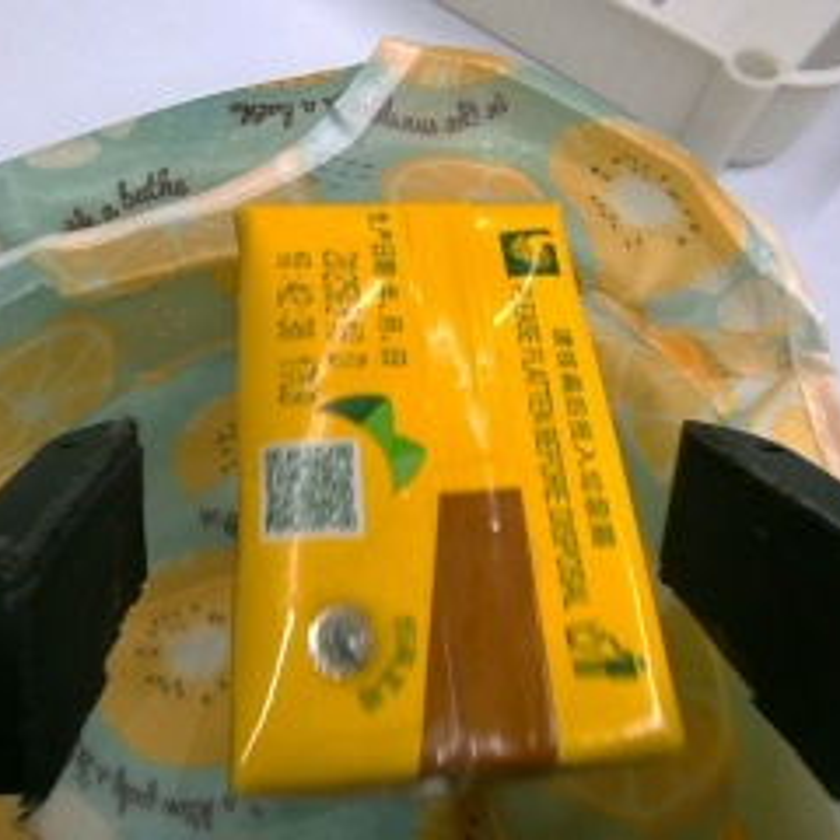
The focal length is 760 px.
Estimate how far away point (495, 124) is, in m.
0.155
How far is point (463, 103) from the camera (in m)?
0.153
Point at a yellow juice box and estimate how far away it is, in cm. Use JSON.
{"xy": [449, 649], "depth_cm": 6.8}
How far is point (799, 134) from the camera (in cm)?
22.9
